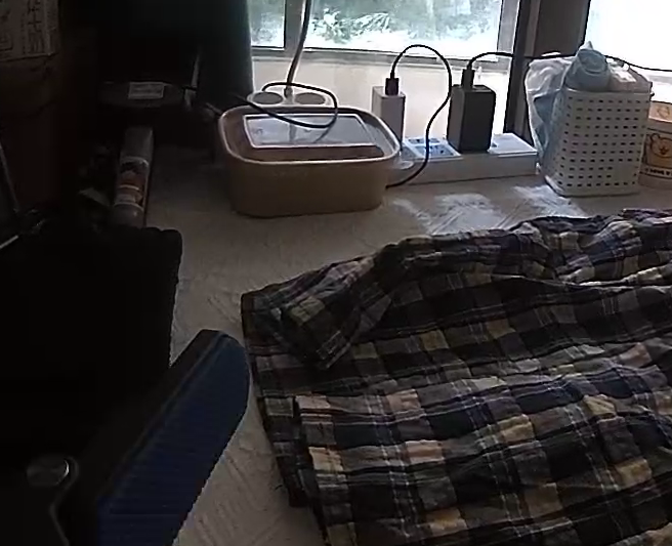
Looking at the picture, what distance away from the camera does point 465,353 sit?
0.399 meters

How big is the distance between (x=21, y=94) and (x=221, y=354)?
0.476 m

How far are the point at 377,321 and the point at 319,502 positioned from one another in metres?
0.151

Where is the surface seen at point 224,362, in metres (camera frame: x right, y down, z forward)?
(-0.021, 0.016, 0.114)

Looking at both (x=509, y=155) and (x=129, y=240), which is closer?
(x=129, y=240)

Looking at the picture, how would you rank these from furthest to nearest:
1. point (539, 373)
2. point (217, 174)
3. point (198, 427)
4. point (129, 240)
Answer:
point (217, 174) → point (129, 240) → point (539, 373) → point (198, 427)

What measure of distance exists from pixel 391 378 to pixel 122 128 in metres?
0.333

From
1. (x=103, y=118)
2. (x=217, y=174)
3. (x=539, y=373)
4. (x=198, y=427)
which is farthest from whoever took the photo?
(x=217, y=174)

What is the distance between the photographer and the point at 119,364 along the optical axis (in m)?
0.357

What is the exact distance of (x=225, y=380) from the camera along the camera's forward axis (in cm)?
11.3

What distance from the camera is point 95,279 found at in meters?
0.415

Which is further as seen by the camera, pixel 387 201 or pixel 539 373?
pixel 387 201

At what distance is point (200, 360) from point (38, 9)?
502mm

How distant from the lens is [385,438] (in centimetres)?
30.8

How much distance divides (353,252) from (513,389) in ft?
0.724

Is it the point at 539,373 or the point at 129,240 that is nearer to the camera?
the point at 539,373

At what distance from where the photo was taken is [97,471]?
0.274 ft

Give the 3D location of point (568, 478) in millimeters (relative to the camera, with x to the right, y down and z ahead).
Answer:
(105, 103, 280)

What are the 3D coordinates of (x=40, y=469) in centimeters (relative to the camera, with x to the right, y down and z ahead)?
(-4.5, 3.0, 8.3)

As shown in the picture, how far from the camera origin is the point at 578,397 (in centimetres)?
31.6

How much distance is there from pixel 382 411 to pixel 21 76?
16.00 inches

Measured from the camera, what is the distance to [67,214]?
48.3 centimetres

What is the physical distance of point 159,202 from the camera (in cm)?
57.2
